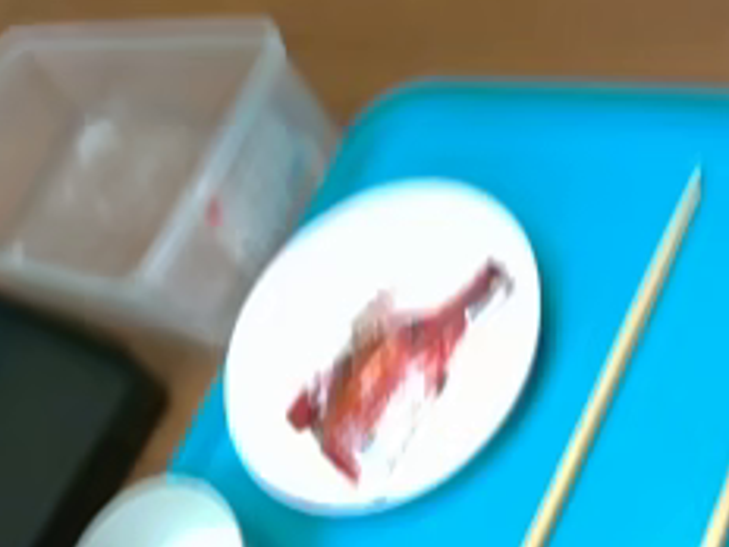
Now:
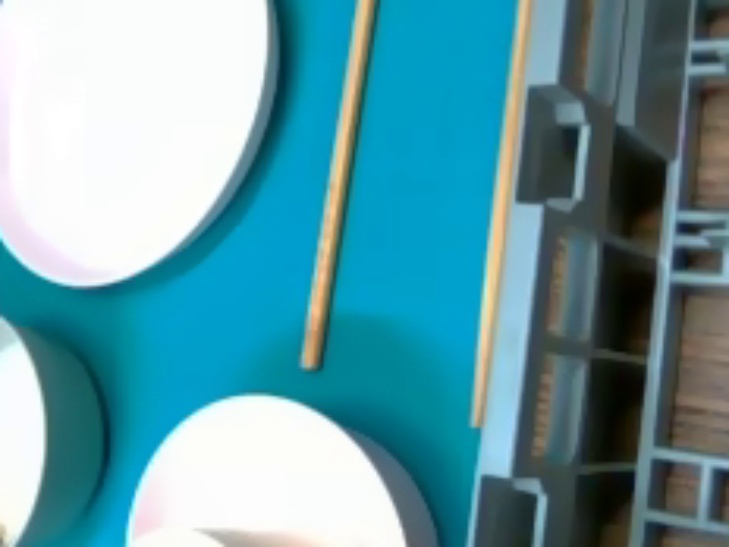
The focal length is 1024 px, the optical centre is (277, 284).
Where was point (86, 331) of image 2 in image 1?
[280, 544]
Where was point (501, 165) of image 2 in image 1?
[716, 519]
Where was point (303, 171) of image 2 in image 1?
[524, 472]
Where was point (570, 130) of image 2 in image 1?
out of view
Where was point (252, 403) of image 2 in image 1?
out of view
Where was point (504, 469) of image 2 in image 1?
out of view
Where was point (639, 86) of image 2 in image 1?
out of view
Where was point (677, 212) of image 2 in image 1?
out of view
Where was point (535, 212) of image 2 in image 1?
out of view
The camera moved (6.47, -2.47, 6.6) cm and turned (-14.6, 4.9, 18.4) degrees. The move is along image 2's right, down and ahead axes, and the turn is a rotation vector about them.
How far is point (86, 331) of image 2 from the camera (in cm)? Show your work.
Same point in image 1: (280, 544)
Lens distortion: small
Without the rotation = (280, 544) rotated by (14.6, -4.9, -18.4) degrees = (233, 282)
Shift in x = 233 - 86 = 147 px
Pixels from centre = 233 - 277 = -44 px
Depth = (focal length × move right - pixels from centre × move ahead) / shift = (1024 × 6.47 - (-44) × 6.6) / 147 = (6625.28 - (-290.4)) / 147 = 6915.68 / 147 = 47.0 cm
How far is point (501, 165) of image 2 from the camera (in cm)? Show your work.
Same point in image 1: (716, 519)
Lens distortion: small
Without the rotation = (716, 519) rotated by (14.6, -4.9, -18.4) degrees = (622, 125)
Shift in x = 622 - 501 = 121 px
Pixels from centre = 622 - 277 = 345 px
Depth = (focal length × move right - pixels from centre × move ahead) / shift = (1024 × 6.47 - 345 × 6.6) / 121 = (6625.28 - 2277) / 121 = 4348.28 / 121 = 35.9 cm
